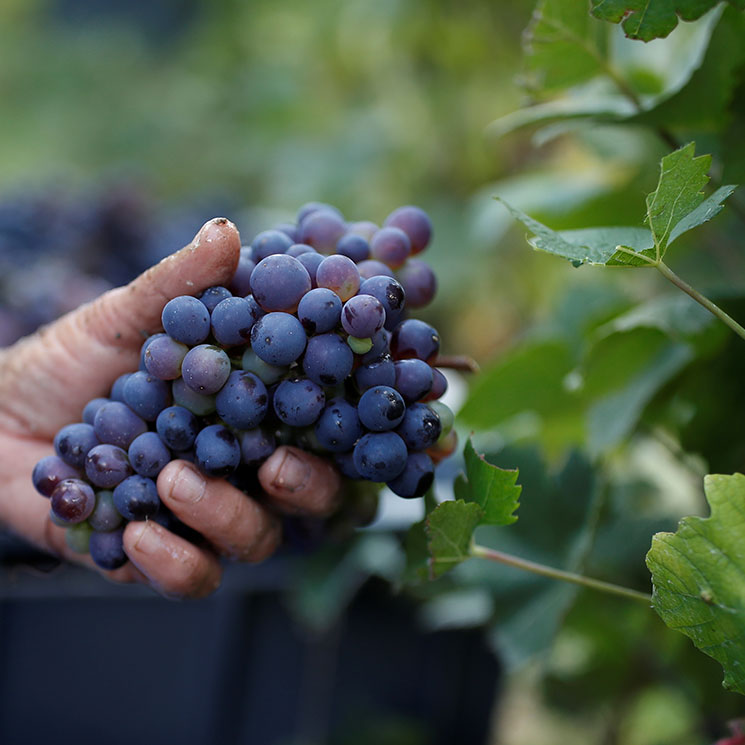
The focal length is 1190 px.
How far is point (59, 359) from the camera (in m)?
0.388
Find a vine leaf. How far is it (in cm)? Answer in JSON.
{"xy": [660, 218], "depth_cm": 31.4}
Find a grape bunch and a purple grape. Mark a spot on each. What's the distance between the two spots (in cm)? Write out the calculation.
Grape bunch: at (269, 380), depth ≈ 33.4 cm
Purple grape: at (279, 283), depth ≈ 32.5 cm
Difference across the image ≈ 2.7 cm
Depth difference = 33.4 − 32.5 = 0.9 cm
Straight-line distance = √(difference across the image² + depth difference²) = √(2.7² + 0.9²) = 2.8 cm
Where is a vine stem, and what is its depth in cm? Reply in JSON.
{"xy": [557, 573], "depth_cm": 36.1}
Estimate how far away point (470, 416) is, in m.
0.461
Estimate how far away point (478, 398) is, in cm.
45.8
